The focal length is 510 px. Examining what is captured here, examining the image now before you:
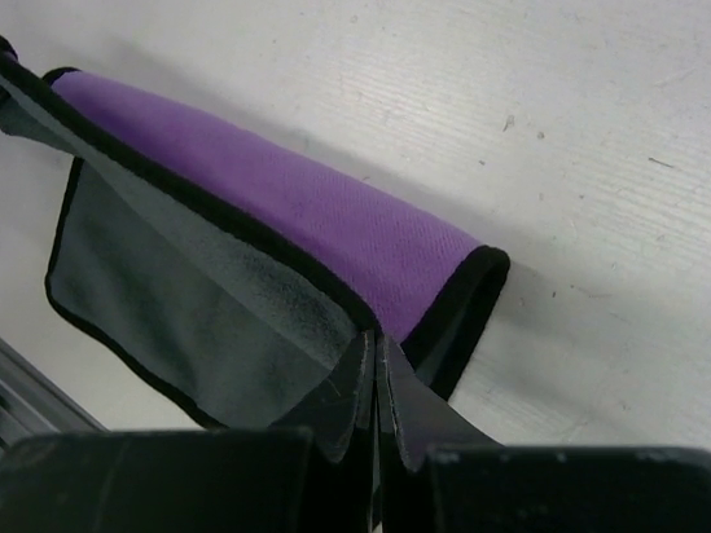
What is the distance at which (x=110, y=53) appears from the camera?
337mm

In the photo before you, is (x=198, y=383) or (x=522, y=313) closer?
(x=522, y=313)

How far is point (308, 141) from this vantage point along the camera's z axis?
26.9 centimetres

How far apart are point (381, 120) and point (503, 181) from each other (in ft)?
0.22

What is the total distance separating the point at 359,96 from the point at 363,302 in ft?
0.45

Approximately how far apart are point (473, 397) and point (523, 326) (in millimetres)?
41

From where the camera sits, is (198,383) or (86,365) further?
(86,365)

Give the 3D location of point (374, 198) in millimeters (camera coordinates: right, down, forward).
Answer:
(9, -30, 228)

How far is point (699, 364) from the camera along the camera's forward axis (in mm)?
189

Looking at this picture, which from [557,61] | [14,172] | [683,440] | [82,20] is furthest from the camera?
[14,172]

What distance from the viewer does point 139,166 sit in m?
0.20

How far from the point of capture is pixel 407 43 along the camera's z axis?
9.62 inches

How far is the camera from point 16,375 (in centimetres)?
38.3

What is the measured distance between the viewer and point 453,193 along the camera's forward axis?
234 millimetres

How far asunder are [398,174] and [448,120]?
34 millimetres

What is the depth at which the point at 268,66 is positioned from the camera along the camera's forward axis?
0.28 m

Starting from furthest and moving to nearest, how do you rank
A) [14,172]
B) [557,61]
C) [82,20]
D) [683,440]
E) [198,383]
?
[14,172], [82,20], [198,383], [557,61], [683,440]

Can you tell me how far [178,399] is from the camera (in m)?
0.31

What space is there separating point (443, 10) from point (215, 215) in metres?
0.14

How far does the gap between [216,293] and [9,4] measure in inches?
11.15

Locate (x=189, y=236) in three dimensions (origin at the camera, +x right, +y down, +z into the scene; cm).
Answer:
(-6.5, -1.2, 20.4)

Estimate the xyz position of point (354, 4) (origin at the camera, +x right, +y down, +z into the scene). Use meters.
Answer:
(0.000, -0.130, 0.257)

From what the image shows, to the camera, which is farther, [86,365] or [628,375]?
[86,365]
